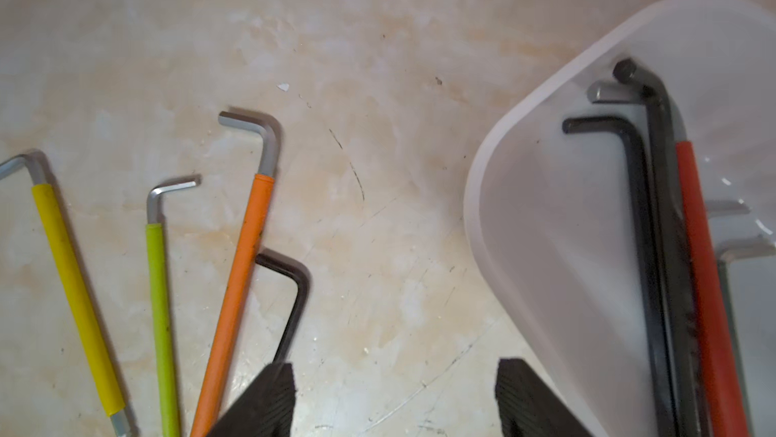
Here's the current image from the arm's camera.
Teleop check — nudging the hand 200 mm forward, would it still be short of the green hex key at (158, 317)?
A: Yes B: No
B
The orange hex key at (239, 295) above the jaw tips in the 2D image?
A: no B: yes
B
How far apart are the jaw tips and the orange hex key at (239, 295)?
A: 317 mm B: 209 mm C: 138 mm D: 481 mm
C
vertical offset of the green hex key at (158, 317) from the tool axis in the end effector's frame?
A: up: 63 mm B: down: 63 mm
B
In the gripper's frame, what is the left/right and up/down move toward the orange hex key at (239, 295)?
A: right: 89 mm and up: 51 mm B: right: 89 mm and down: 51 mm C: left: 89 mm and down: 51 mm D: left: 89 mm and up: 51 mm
C
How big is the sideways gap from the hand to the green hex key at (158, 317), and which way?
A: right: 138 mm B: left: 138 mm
B
